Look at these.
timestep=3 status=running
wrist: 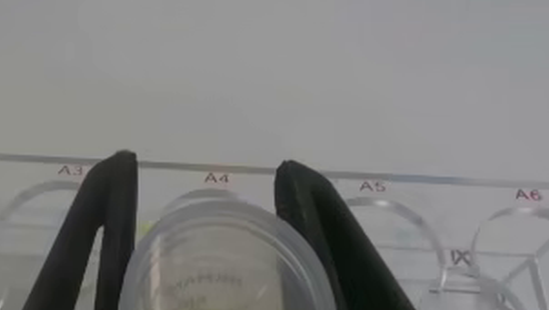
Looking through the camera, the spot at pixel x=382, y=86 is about 26.8 cm away.
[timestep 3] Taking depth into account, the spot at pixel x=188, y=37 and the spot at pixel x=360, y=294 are 20.4 cm apart.
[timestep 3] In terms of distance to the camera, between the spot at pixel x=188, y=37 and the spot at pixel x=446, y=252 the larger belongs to the spot at pixel x=188, y=37.
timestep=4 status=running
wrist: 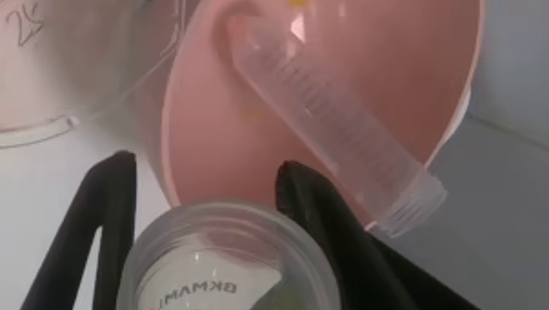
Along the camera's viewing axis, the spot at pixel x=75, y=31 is 22.9 cm out.
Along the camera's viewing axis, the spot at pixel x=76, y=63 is 23.5 cm out.
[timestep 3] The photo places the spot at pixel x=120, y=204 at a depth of 10.0 cm.
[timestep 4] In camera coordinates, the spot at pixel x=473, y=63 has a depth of 27.1 cm.
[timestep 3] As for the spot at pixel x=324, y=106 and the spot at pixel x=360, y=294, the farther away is the spot at pixel x=324, y=106.
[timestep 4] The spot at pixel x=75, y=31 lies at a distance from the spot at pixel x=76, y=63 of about 1.3 cm.
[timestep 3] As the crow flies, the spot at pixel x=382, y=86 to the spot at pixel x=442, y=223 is 6.7 cm.
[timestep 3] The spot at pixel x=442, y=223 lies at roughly 23.1 cm from the camera.
